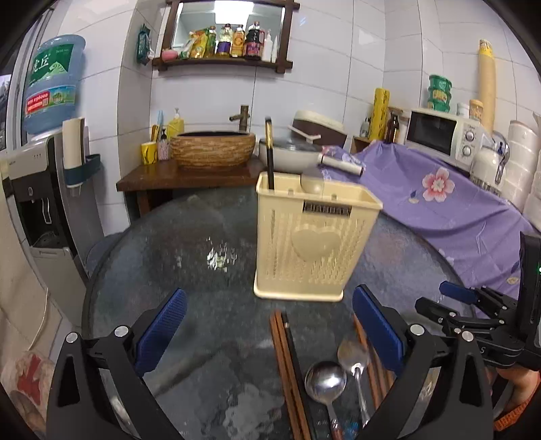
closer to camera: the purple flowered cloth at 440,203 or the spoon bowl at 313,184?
spoon bowl

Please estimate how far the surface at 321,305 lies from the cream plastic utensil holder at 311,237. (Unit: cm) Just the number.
11.7

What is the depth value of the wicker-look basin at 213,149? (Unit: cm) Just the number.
71.8

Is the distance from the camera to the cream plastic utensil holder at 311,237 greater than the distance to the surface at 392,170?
No

